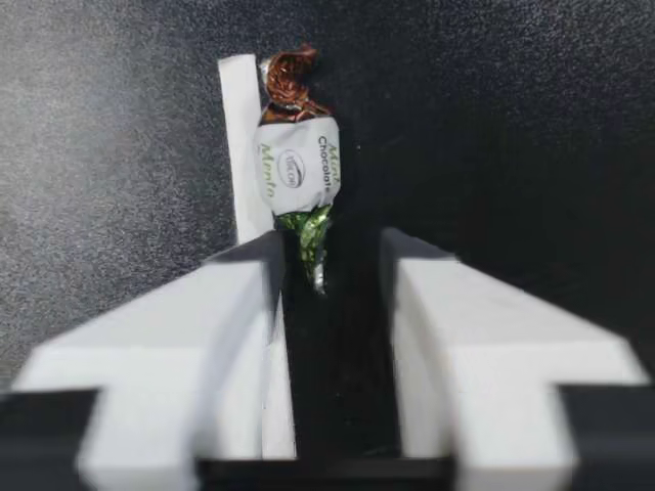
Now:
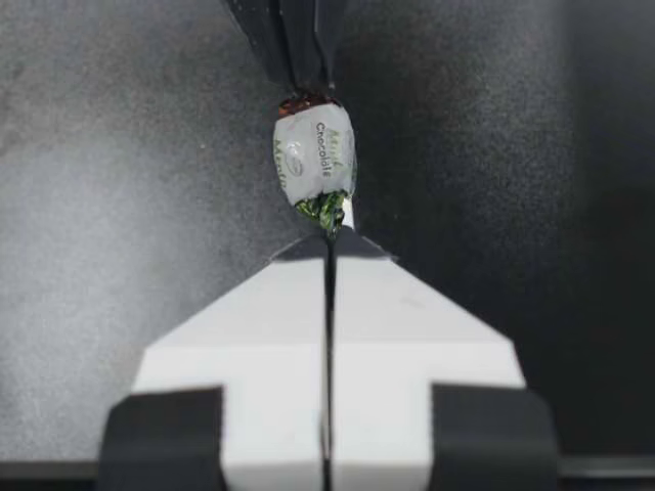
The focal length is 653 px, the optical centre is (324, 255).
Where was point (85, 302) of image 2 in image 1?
out of view
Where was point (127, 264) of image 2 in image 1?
out of view
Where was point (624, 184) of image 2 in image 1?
out of view
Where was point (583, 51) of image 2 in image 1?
out of view
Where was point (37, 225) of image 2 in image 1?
out of view
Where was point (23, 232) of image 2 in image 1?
out of view
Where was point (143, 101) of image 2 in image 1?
out of view
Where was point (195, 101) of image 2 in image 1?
out of view
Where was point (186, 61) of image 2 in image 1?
out of view
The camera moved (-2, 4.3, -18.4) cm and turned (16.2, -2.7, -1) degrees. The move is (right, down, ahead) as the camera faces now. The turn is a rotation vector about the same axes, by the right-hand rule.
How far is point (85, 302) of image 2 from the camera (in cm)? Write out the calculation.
Match in image 1: out of view, so can't triangulate
Estimated depth ≈ 35.2 cm
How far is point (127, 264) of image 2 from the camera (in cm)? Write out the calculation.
Match in image 1: out of view, so can't triangulate
Estimated depth ≈ 35.3 cm
